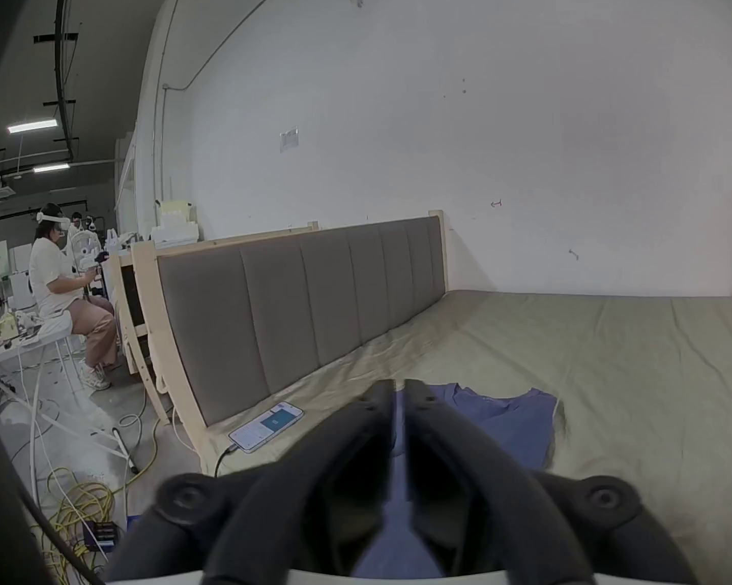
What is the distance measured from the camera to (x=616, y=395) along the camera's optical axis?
1.295 ft

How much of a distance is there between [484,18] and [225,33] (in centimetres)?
294.7

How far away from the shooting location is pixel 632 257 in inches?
31.22

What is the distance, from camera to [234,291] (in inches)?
21.70

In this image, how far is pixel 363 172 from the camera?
1479 millimetres

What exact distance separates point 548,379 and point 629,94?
3.660 feet

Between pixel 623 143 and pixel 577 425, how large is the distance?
3.420ft

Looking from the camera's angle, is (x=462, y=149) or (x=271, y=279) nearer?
(x=271, y=279)

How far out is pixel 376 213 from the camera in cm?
150.2

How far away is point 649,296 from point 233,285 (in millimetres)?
1364

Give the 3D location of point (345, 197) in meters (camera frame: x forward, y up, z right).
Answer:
(1.607, 0.543, -0.124)

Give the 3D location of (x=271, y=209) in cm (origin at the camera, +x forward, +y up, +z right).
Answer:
(210.0, 62.4, -74.2)

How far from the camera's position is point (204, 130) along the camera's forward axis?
2656mm

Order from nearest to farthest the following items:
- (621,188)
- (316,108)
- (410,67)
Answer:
(621,188)
(410,67)
(316,108)

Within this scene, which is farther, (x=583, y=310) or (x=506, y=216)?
(x=506, y=216)

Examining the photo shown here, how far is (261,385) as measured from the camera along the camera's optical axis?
604mm

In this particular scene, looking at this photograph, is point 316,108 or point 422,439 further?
point 316,108

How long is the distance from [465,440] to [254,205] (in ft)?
8.219

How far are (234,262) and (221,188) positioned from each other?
255.2 centimetres

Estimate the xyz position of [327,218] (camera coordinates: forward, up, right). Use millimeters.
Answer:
(1740, 454, -245)

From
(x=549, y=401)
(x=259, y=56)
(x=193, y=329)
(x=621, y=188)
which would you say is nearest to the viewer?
(x=549, y=401)

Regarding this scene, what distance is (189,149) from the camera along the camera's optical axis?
3.003m

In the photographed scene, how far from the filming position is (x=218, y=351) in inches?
20.81
